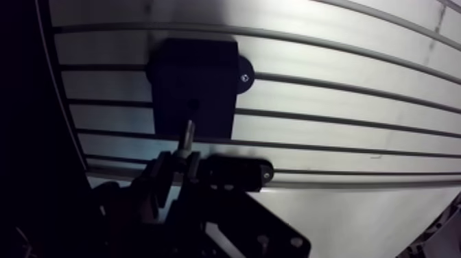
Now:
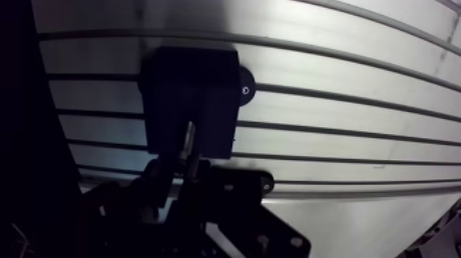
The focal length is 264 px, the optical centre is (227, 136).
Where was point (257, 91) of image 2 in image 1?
[256, 80]
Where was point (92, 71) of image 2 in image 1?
[103, 61]
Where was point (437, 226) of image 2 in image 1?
[438, 222]
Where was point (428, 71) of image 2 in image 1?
[419, 61]
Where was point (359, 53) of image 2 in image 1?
[350, 43]
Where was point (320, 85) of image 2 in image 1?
[315, 74]
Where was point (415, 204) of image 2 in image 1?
[414, 196]
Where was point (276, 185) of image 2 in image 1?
[275, 174]
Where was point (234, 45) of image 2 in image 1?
[235, 37]
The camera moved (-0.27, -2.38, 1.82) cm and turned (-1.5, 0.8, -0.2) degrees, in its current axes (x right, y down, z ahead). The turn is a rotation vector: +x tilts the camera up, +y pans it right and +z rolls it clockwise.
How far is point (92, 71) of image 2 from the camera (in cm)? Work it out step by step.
In image 1: (103, 61)
Lens distortion: too large to triangulate
Depth ≈ 24.6 cm
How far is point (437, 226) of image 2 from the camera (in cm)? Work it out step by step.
In image 1: (438, 222)
Lens distortion: too large to triangulate
Depth ≈ 50.7 cm
